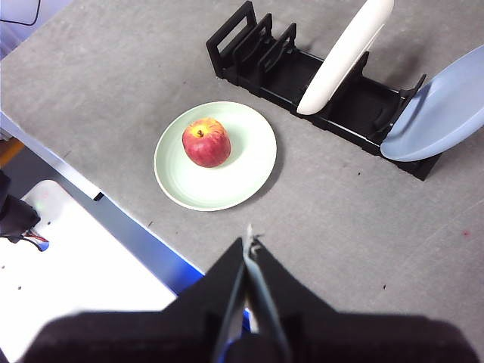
Checking the cream-white plate at pixel <347, 49> against the red apple at pixel <206, 141>, the one with less depth is the cream-white plate.
From the lens, the green plate at pixel <242, 162> is about 55.0 cm away.
The plate rack at pixel <303, 76> appears at a camera distance of 60.5 cm.
From the image, the width of the red apple at pixel <206, 141> is estimated at 6.9 cm.
